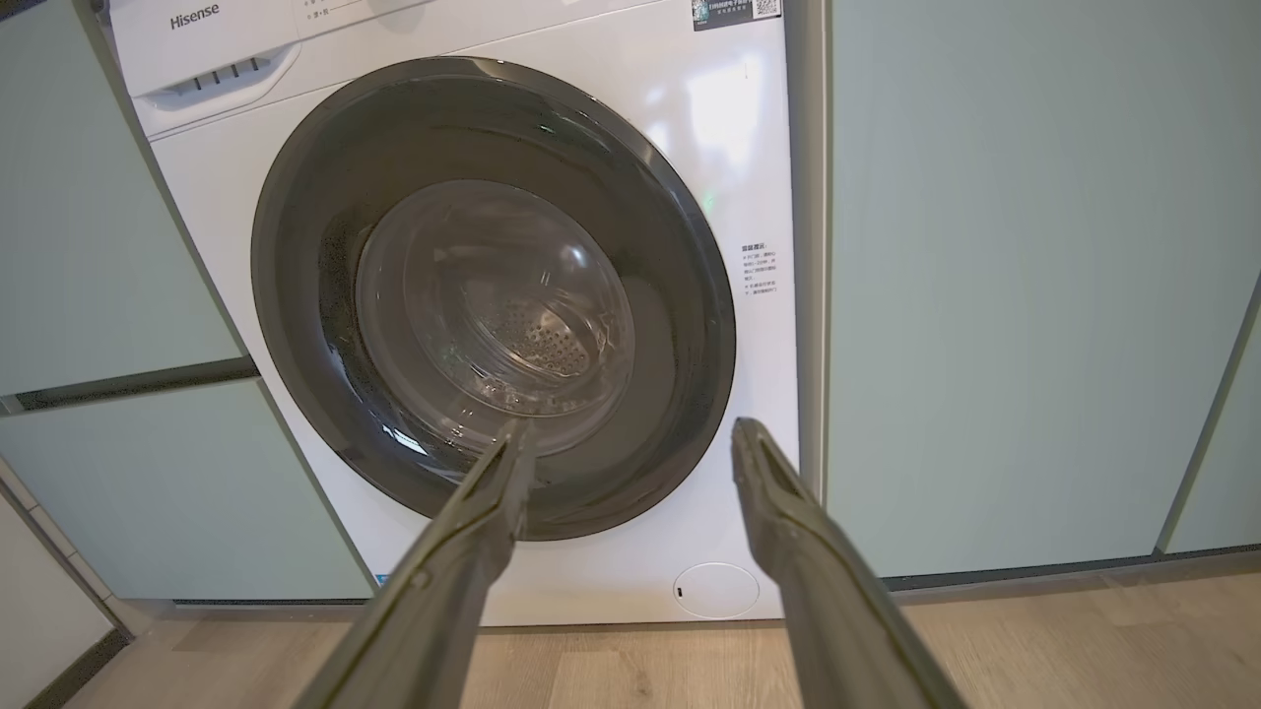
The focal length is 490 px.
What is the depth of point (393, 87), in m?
0.41
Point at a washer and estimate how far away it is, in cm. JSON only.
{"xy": [475, 175], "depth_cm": 44.6}
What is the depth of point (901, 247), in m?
0.46
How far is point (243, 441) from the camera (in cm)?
62.4
